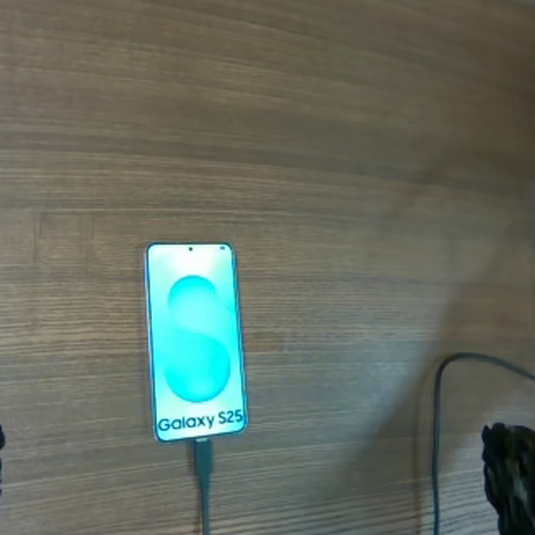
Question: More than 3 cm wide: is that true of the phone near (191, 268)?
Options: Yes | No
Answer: Yes

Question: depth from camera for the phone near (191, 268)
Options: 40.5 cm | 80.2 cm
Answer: 40.5 cm

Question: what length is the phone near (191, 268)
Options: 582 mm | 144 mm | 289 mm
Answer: 144 mm

